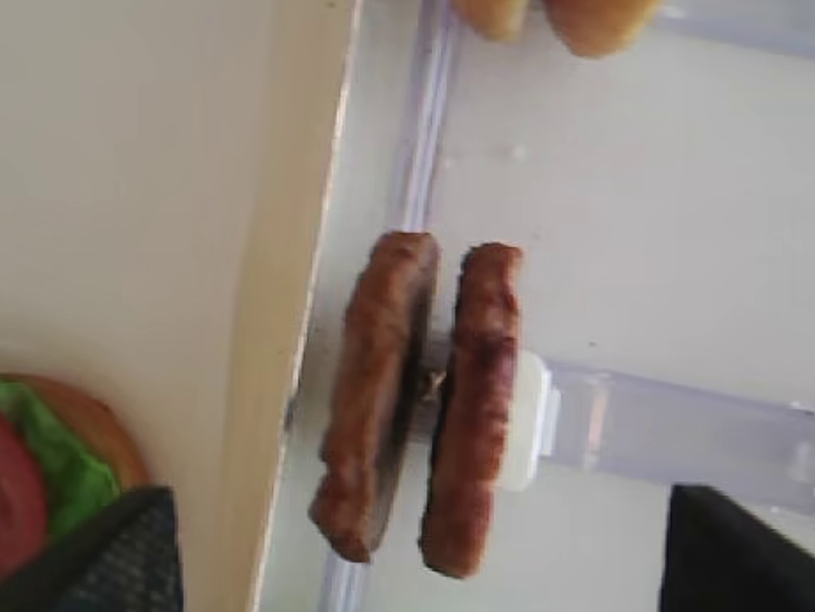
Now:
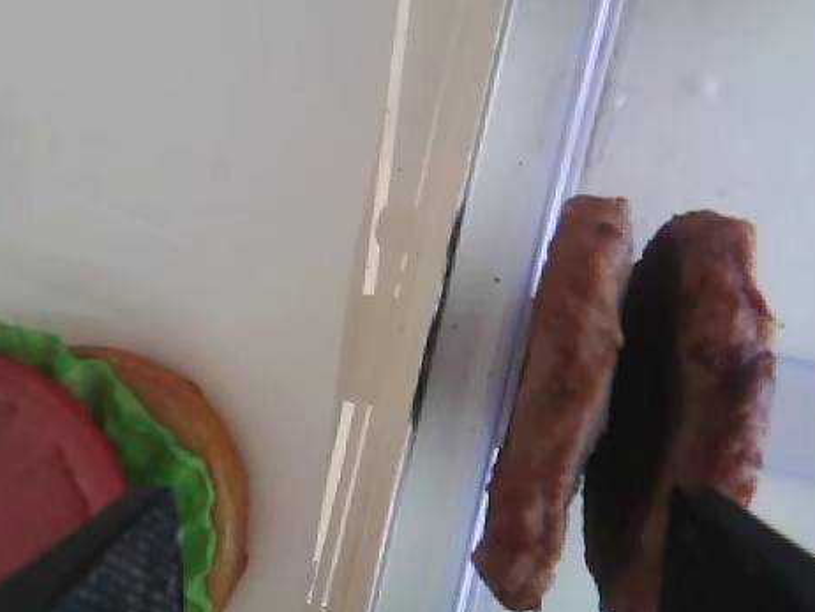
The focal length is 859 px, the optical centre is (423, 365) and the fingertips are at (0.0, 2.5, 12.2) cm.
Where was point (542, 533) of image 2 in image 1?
[357, 485]
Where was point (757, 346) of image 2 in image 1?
[503, 333]
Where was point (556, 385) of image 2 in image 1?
[358, 367]
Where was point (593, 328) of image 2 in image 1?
[384, 323]
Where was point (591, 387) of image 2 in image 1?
[382, 366]
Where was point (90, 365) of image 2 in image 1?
[13, 387]
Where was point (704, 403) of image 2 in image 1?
[466, 377]
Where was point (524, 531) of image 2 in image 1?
[343, 484]
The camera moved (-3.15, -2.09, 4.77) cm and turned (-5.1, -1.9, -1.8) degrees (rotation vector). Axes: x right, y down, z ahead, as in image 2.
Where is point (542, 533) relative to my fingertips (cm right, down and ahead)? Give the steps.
Same point in image 1: (357, 485)
Lens distortion: small
Without the rotation = (357, 485) rotated by (5.1, 1.9, 1.8) degrees = (384, 406)
Shift in x = 384 − 542 = -158 px
Pixels from centre = 384 − 423 = -39 px
Depth = (focal length × move right − pixels from centre × move ahead) / shift = (859 × (-3.15) − (-39) × 4.77) / (-158) = (-2705.85 − (-186.03)) / (-158) = -2519.82 / (-158) = 15.9 cm
Right of the camera = (x − centre x) × depth / focal length = (542 − 423) × 15.9 / 859 = 2.2 cm
Down from the camera = (y − centre y) × depth / focal length = (533 − 365) × 15.9 / 859 = 3.1 cm
From the fingertips = (right, down, depth) − fingertips = (2.2, 3.1, 15.9) − (0.0, 2.5, 12.2) = (2.2, 0.6, 3.7) cm
Would the fingertips close on that exact spot? no
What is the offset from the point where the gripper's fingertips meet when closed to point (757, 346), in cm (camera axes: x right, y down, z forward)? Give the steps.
Same point in image 1: (503, 333)
Lens distortion: small
Without the rotation = (503, 333) rotated by (5.1, 1.9, 1.8) degrees = (535, 259)
Shift in x = 535 − 757 = -222 px
Pixels from centre = 535 − 423 = 112 px
Depth = (focal length × move right − pixels from centre × move ahead) / shift = (859 × (-3.15) − 112 × 4.77) / (-222) = (-2705.85 − 534.24) / (-222) = -3240.09 / (-222) = 14.6 cm
Right of the camera = (x − centre x) × depth / focal length = (757 − 423) × 14.6 / 859 = 5.7 cm
Down from the camera = (y − centre y) × depth / focal length = (346 − 365) × 14.6 / 859 = -0.3 cm
From the fingertips = (right, down, depth) − fingertips = (5.7, -0.3, 14.6) − (0.0, 2.5, 12.2) = (5.7, -2.8, 2.4) cm
Would the fingertips close on that exact spot? no
